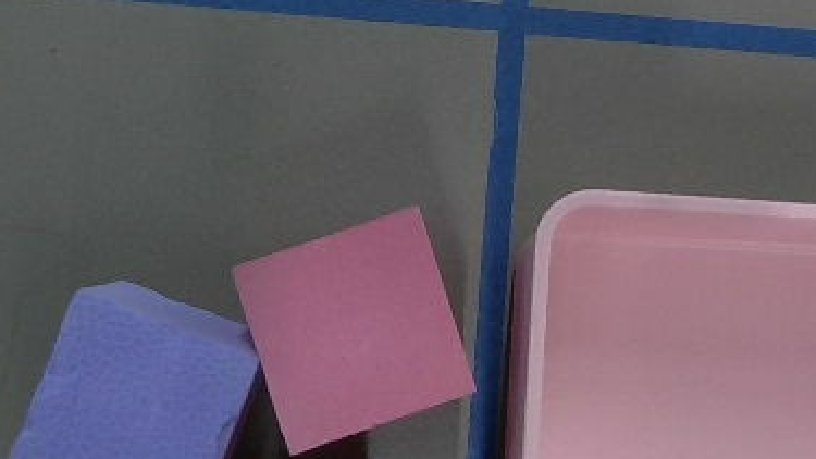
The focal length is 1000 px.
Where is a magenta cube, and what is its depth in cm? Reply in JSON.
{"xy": [353, 329], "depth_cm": 29.3}
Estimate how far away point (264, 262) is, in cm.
29.3
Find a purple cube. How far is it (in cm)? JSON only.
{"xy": [136, 410], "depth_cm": 29.3}
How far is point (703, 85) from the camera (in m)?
0.365
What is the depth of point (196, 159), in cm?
35.5
